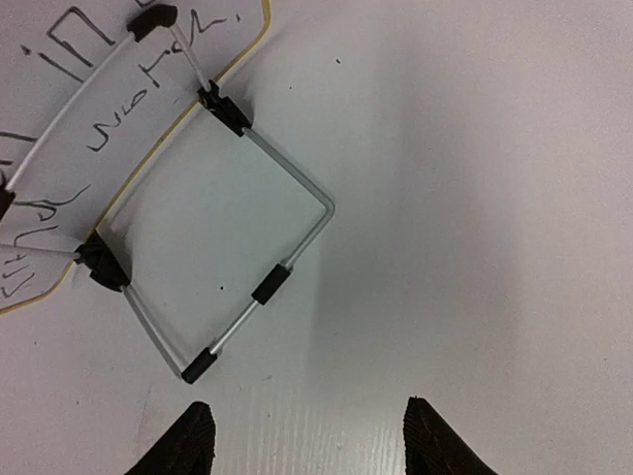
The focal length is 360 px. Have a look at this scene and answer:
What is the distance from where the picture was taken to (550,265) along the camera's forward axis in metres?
0.169

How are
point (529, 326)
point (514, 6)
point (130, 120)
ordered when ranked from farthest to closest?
point (514, 6) > point (130, 120) > point (529, 326)

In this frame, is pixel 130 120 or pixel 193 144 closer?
pixel 130 120

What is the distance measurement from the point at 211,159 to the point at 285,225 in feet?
0.278

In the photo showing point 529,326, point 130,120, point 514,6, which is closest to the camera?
point 529,326

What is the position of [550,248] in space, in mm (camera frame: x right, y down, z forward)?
(132, 6, 171)

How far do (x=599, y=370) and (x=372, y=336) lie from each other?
0.136m

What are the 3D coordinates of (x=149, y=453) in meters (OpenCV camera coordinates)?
(-0.037, 0.049, 0.064)

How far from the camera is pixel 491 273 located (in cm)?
17.9

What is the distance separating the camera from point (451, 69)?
21.5 centimetres

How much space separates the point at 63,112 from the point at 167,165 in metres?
0.131

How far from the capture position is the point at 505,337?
0.168m

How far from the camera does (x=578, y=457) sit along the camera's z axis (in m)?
0.135

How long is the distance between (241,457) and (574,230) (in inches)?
9.62

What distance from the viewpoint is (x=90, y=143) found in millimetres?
169

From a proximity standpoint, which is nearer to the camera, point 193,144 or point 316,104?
point 316,104

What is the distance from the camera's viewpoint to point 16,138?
120 millimetres

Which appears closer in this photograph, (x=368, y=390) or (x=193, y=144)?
(x=368, y=390)

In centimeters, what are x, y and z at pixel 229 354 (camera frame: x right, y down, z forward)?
(-5.5, 7.4, 21.3)

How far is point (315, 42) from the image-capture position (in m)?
0.255

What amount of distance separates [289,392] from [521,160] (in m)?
0.196

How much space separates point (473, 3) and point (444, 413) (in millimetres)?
292

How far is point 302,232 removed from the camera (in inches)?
8.57
